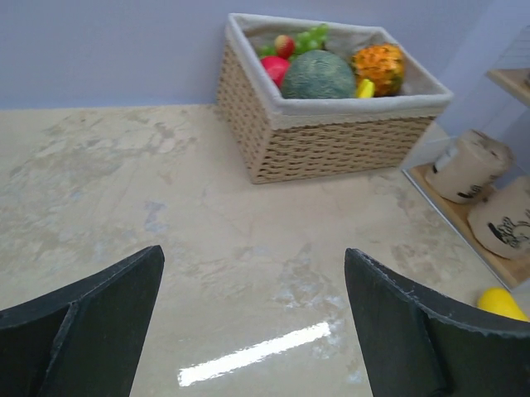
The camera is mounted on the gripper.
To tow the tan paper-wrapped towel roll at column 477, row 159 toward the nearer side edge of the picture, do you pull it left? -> no
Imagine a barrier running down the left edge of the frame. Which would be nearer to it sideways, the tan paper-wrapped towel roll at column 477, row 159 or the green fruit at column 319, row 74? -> the green fruit
